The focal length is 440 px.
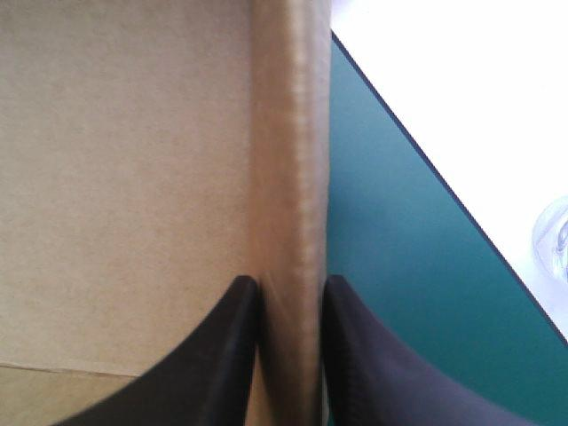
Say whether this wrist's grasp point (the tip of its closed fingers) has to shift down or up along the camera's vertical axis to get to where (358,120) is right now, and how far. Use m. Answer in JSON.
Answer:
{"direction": "up", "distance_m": 0.070}

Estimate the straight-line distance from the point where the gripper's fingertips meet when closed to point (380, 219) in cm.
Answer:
12.3

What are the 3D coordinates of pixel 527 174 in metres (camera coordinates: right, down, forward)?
(0.130, -0.010, 0.236)

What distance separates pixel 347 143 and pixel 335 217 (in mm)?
40

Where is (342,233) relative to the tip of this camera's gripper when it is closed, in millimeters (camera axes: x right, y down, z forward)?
(30, -10, 112)

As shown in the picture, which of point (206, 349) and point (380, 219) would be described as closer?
point (206, 349)

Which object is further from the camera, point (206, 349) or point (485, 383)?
point (485, 383)

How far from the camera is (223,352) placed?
8.1 centimetres

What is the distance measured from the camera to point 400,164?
0.230 meters

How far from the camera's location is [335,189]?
9.11 inches

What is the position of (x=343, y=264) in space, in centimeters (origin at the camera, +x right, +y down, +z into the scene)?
(3.3, 3.9, 23.6)

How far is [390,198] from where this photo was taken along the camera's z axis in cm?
23.2

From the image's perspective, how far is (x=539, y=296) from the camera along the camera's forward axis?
0.242 meters

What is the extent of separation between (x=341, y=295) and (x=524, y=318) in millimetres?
182

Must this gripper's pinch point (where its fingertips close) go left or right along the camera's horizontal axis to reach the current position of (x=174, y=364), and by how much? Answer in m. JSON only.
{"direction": "left", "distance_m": 0.020}

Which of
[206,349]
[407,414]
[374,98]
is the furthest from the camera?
[374,98]

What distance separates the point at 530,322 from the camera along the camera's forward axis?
23.8 cm

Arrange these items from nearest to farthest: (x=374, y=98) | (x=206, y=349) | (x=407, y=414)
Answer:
(x=407, y=414)
(x=206, y=349)
(x=374, y=98)

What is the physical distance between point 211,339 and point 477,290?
192 millimetres

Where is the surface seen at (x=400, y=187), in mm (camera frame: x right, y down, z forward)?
(62, -2, 231)

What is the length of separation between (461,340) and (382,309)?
0.150 feet

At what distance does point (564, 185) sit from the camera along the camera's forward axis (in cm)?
23.7

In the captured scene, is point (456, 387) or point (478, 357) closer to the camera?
point (456, 387)

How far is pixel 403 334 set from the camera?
0.239 meters

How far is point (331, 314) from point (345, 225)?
13.4cm

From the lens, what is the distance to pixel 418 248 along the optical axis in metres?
0.234
